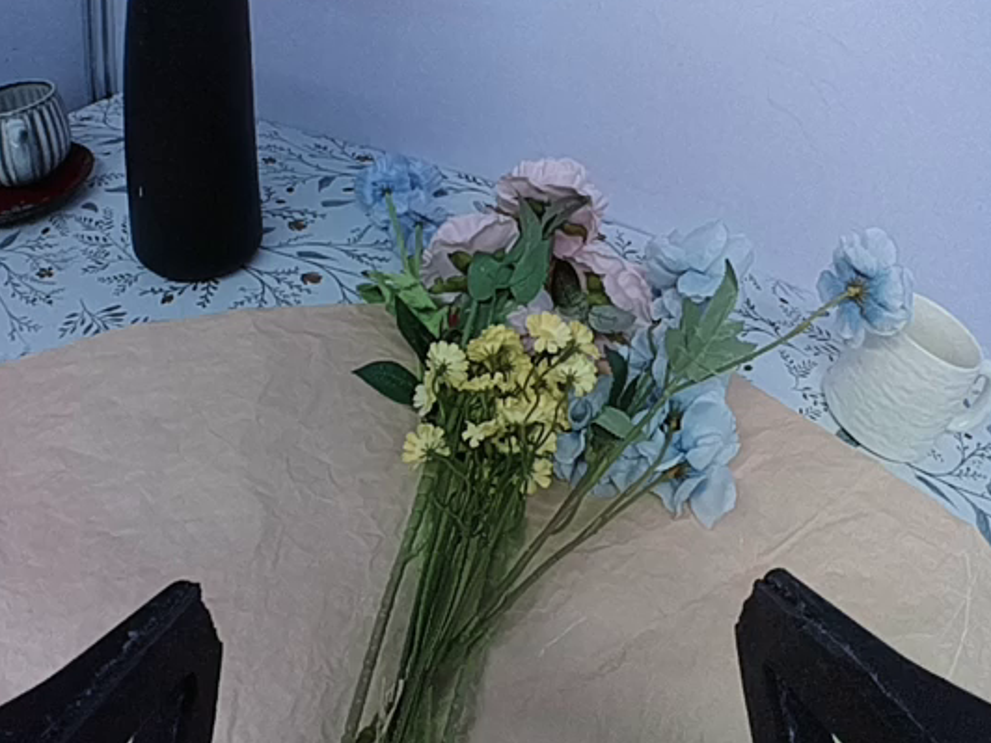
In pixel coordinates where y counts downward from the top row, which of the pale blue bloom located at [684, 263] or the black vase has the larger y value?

the pale blue bloom

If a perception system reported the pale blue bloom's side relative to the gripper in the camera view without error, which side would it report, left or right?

right

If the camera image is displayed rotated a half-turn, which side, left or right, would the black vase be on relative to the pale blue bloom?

right

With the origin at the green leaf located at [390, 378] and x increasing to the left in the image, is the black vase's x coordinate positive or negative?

positive

